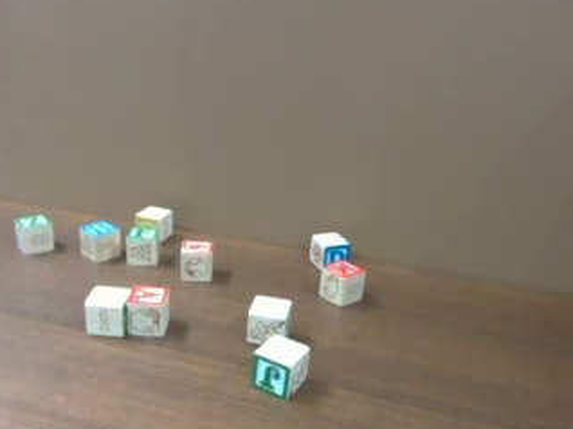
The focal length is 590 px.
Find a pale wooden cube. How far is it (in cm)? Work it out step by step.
Location: (109, 298)
Opposite edges: (103, 334), (109, 287)
Apparent span = √((109 − 103)² + (334 − 287)²) = 47 px
Actual span ≈ 3.7 cm
Distance from the camera = focal length × actual span / apparent span = 590 × 3.7 / 47 = 46.4 cm
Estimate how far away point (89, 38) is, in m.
0.615
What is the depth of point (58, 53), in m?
0.630
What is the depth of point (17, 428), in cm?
36.5
